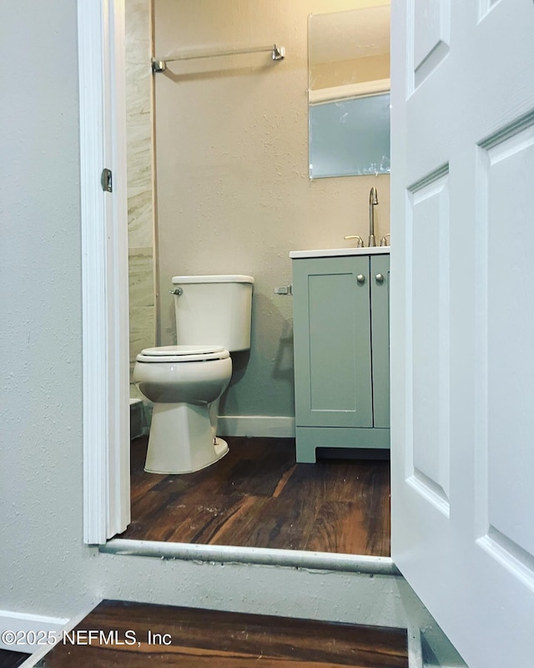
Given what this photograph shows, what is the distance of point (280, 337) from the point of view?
2.50m

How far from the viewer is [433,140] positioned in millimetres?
898

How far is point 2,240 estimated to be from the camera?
1.32m

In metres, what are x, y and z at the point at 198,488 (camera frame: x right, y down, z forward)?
(-0.24, 0.53, 1.74)

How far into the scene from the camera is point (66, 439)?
1278 millimetres

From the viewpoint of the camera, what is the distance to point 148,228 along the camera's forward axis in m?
2.61

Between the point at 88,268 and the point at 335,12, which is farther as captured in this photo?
the point at 335,12

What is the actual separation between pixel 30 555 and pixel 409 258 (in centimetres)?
119

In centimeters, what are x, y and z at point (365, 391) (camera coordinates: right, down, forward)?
(39, 22, 199)

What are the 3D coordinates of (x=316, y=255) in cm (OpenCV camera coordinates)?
(20, -31, 202)

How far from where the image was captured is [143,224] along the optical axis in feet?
8.59

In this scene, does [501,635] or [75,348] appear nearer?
[501,635]

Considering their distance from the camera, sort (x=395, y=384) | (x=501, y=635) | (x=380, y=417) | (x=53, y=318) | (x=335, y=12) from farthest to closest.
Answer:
(x=335, y=12) > (x=380, y=417) > (x=53, y=318) > (x=395, y=384) > (x=501, y=635)

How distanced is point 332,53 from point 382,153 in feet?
1.75

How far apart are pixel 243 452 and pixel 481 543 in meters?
1.60

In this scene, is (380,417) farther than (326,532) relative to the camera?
Yes

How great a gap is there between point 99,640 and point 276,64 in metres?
2.43

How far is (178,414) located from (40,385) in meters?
0.70

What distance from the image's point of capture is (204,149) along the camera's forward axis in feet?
8.42

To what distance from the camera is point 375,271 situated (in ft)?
6.47

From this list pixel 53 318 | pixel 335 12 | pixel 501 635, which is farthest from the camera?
pixel 335 12

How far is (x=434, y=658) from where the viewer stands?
1062mm

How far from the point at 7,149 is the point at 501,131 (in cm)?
119
